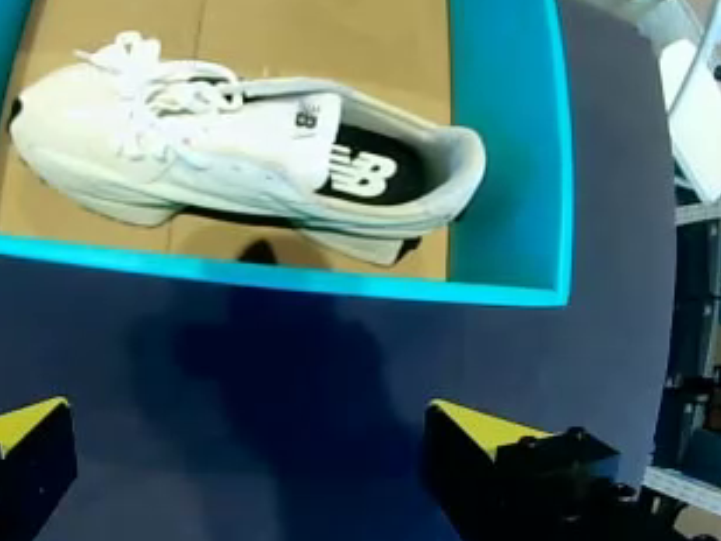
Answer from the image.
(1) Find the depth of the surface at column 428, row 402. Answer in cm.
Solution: approximately 38.1 centimetres
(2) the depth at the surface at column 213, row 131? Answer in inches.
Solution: approximately 9.3 inches
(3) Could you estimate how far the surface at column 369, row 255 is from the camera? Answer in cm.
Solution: approximately 35.6 centimetres
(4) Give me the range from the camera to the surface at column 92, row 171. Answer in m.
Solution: approximately 0.244 metres
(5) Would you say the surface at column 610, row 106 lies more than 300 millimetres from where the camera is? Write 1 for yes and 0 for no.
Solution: 1
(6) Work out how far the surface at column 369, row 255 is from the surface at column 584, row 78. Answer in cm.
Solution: approximately 30.9 centimetres
